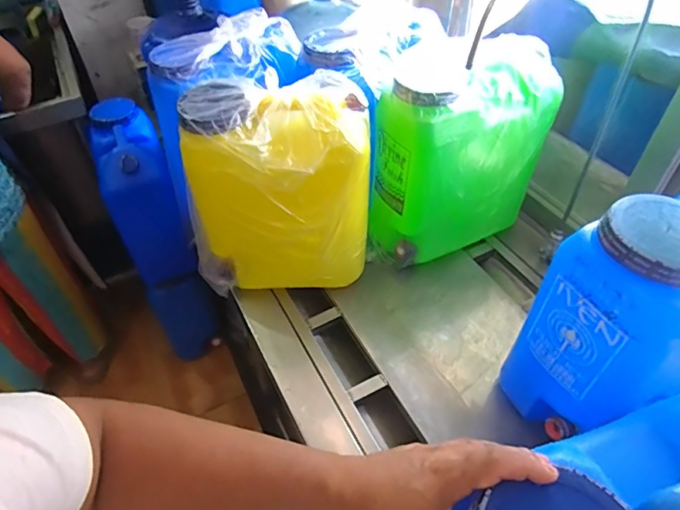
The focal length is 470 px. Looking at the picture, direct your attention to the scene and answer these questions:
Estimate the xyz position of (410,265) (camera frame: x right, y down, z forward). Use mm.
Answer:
(159, 23, 1098)

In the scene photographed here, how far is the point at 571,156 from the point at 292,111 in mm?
665

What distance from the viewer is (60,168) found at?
1.35m

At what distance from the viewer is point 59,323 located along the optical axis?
1415 mm

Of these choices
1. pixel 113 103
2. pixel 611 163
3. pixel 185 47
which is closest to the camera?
pixel 185 47

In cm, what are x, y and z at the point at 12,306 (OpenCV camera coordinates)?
(-93.9, 14.7, 127.0)

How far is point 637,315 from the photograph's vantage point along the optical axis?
56.3 cm

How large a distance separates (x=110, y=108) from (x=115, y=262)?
65.4cm

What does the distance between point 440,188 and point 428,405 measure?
405 mm

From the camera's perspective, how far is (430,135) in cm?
82.5

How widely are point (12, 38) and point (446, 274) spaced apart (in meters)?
1.80

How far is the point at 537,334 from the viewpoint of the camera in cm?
73.2

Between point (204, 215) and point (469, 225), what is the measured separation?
55.8cm

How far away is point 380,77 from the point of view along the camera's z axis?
3.077ft

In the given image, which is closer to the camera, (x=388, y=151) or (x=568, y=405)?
(x=568, y=405)

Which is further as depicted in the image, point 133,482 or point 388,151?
point 388,151

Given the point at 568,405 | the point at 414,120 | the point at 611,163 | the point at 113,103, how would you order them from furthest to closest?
the point at 113,103
the point at 611,163
the point at 414,120
the point at 568,405

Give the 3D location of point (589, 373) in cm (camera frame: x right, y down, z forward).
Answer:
(33.0, 15.8, 65.7)

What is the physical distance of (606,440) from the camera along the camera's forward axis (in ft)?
1.54

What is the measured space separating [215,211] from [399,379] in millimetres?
476

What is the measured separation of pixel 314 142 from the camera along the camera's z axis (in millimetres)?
773

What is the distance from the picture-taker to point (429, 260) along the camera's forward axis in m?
1.09

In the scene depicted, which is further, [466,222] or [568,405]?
[466,222]
